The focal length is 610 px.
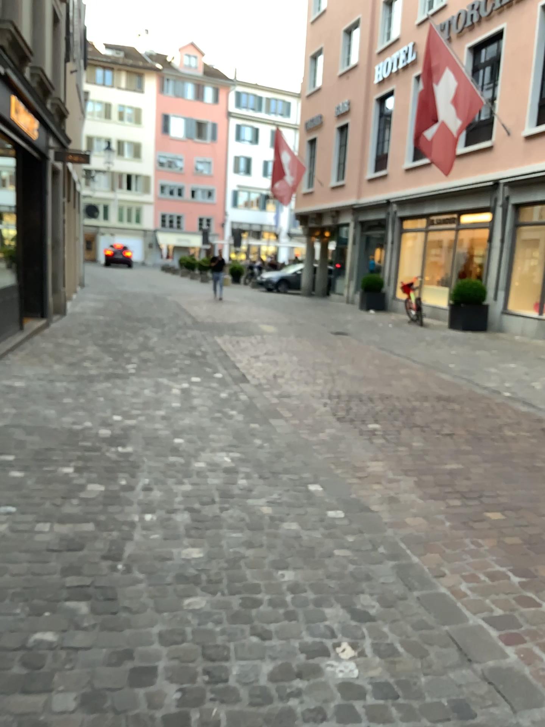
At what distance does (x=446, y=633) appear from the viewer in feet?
7.53

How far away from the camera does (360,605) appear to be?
2441 millimetres

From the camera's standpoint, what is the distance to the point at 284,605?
2.39 metres

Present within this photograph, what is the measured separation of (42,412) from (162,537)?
2.40 meters

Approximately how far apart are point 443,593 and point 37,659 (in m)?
1.59

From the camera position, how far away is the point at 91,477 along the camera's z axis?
11.9ft

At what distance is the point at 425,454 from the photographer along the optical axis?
446 centimetres

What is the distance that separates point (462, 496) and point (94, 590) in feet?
7.29

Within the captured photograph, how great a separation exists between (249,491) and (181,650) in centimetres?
154

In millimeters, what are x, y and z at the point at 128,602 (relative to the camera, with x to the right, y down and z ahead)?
(-552, 946, 2344)

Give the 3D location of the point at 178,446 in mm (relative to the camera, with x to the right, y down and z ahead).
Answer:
(-657, 641, 4332)

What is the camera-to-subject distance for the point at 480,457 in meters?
4.41

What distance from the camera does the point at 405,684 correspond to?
2.00m

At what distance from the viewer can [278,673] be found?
1992 millimetres

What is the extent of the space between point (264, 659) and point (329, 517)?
1310 millimetres

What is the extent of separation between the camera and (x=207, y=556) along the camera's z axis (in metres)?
2.75

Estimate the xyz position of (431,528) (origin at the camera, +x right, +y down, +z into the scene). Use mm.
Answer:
(840, 906, 3205)
